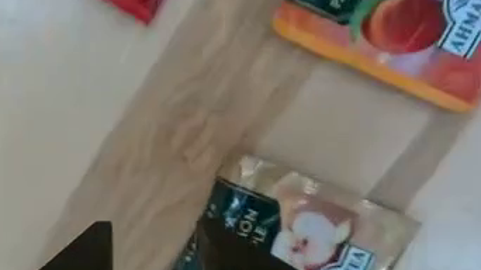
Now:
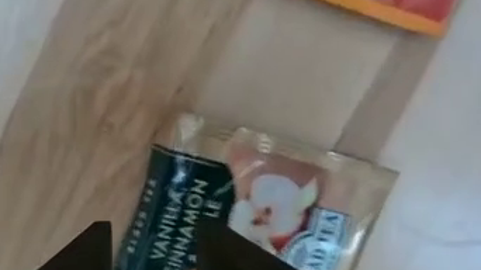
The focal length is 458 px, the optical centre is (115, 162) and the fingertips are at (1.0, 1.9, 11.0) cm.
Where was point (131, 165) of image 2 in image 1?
[197, 191]
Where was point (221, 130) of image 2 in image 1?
[275, 171]
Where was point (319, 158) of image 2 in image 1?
[354, 204]
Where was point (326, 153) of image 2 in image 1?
[361, 201]
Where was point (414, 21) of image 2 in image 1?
[448, 100]
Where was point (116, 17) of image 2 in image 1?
[200, 73]
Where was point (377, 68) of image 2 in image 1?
[413, 135]
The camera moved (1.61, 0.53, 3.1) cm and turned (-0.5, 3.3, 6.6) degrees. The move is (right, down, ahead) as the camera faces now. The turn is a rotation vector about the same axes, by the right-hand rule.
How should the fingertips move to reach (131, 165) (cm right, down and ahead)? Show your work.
In image 1: (197, 191)
Lens distortion: small
Without the rotation = (197, 191) rotated by (0.5, -3.3, -6.6) degrees = (173, 179)
Shift in x = 173 - 131 = 42 px
Pixels from centre = 173 - 115 = 58 px
Depth = (focal length × move right - pixels from centre × move ahead) / shift = (458 × 1.61 - 58 × 3.1) / 42 = (737.38 - 179.8) / 42 = 557.58 / 42 = 13.3 cm
Right of the camera = (x - centre x) × depth / focal length = (131 - 115) × 13.3 / 458 = 0.5 cm
Down from the camera = (y - centre y) × depth / focal length = (165 - 162) × 13.3 / 458 = 0.1 cm
Offset = (right, down, depth) - fingertips = (0.5, 0.1, 13.3) - (1.0, 1.9, 11.0) = (-0.5, -1.8, 2.3) cm
Between the fingers? no
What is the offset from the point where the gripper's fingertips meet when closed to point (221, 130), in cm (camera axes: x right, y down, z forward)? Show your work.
In image 1: (275, 171)
Lens distortion: small
Without the rotation = (275, 171) rotated by (0.5, -3.3, -6.6) degrees = (246, 150)
Shift in x = 246 - 221 = 25 px
Pixels from centre = 246 - 115 = 131 px
Depth = (focal length × move right - pixels from centre × move ahead) / shift = (458 × 1.61 - 131 × 3.1) / 25 = (737.38 - 406.1) / 25 = 331.28 / 25 = 13.3 cm
Right of the camera = (x - centre x) × depth / focal length = (221 - 115) × 13.3 / 458 = 3.1 cm
Down from the camera = (y - centre y) × depth / focal length = (130 - 162) × 13.3 / 458 = -0.9 cm
Offset = (right, down, depth) - fingertips = (3.1, -0.9, 13.3) - (1.0, 1.9, 11.0) = (2.1, -2.8, 2.3) cm
Between the fingers? no
